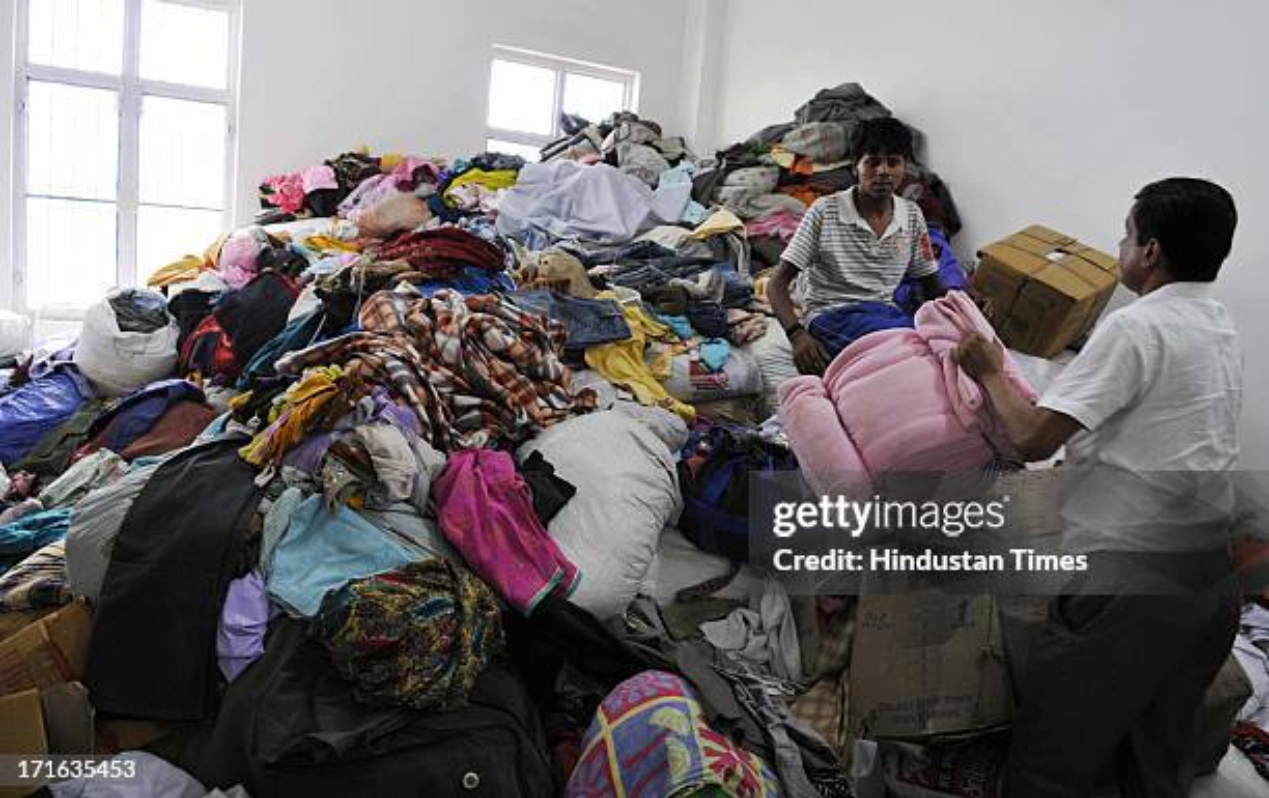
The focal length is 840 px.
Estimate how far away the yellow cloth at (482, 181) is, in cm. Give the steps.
Opposite edges: (451, 180), (515, 180)
True span ≈ 36.0 cm
Span in the image = 515 - 451 = 64 px
Distance = focal length × true span / span in the image = 840 × 36.0 / 64 = 472.5 cm
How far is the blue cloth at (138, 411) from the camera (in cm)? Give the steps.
Opposite edges: (86, 443), (192, 382)
True span ≈ 36.6 cm
Span in the image = √((192 - 86)² + (443 - 382)²) = 122 px
Distance = focal length × true span / span in the image = 840 × 36.6 / 122 = 252.0 cm
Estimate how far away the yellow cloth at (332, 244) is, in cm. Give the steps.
Opposite edges: (303, 243), (360, 245)
True span ≈ 27.2 cm
Span in the image = √((360 - 303)² + (245 - 243)²) = 57 px
Distance = focal length × true span / span in the image = 840 × 27.2 / 57 = 400.8 cm
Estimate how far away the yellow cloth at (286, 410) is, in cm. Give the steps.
Opposite edges: (338, 366), (246, 462)
True span ≈ 28.0 cm
Span in the image = √((338 - 246)² + (462 - 366)²) = 133 px
Distance = focal length × true span / span in the image = 840 × 28.0 / 133 = 176.8 cm
